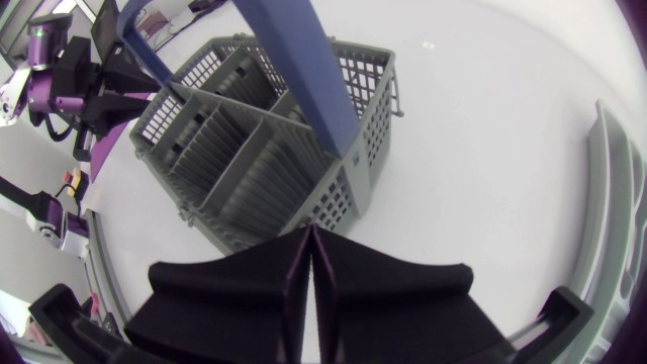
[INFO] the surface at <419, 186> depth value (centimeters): 20.3
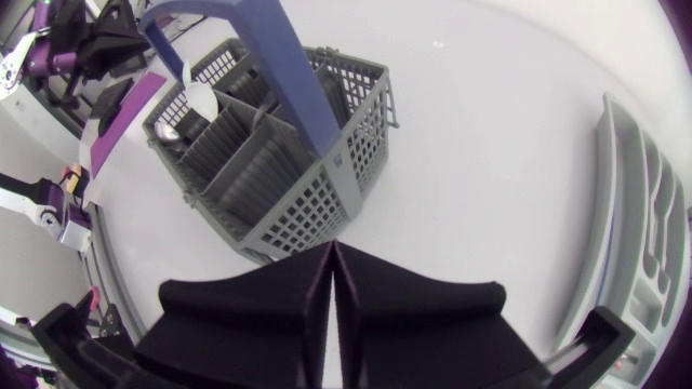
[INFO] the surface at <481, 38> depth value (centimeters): 32.7
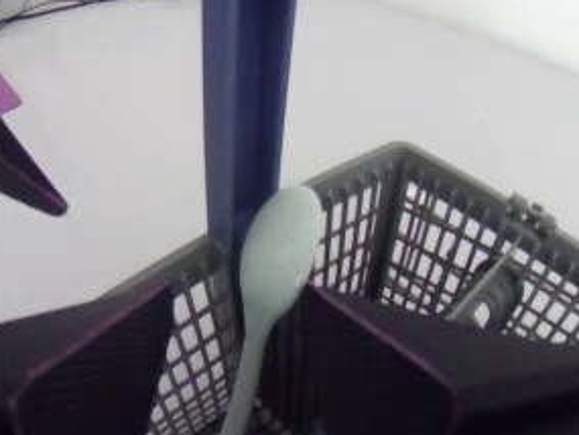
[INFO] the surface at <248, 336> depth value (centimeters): 15.1
